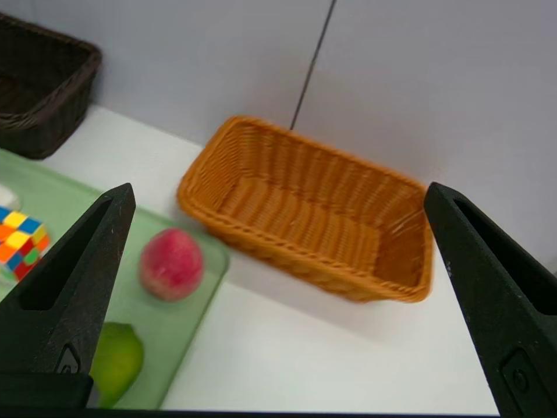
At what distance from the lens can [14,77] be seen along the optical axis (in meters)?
0.57

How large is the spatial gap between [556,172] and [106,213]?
51.6 centimetres

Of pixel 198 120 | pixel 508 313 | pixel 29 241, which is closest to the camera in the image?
pixel 508 313

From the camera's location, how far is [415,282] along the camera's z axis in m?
0.41

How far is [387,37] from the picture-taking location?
16.01 inches

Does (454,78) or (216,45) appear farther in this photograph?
(216,45)

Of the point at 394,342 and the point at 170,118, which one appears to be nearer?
the point at 394,342

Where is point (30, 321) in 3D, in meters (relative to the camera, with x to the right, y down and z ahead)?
(-0.045, 0.021, 0.065)

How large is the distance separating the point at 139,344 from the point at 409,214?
36.6cm

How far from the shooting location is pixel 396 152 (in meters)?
0.50

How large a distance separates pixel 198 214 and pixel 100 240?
308mm

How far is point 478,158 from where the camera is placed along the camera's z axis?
47.7 centimetres

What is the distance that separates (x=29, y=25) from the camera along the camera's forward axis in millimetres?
510

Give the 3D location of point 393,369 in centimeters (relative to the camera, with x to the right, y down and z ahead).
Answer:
(12.7, 17.8, 43.0)

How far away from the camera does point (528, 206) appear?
0.51 metres

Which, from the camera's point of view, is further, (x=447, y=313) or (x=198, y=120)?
(x=198, y=120)

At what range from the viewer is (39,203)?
1.473 ft

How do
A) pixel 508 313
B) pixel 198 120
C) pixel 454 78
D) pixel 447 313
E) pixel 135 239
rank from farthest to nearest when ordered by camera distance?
pixel 198 120, pixel 447 313, pixel 135 239, pixel 454 78, pixel 508 313

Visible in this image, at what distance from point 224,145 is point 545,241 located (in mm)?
447

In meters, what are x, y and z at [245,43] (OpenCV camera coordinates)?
(-0.040, -0.200, 0.455)

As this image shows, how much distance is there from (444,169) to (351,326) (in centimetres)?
23.2

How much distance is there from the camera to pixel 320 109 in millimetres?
490

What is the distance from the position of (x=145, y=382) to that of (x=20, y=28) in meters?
0.52
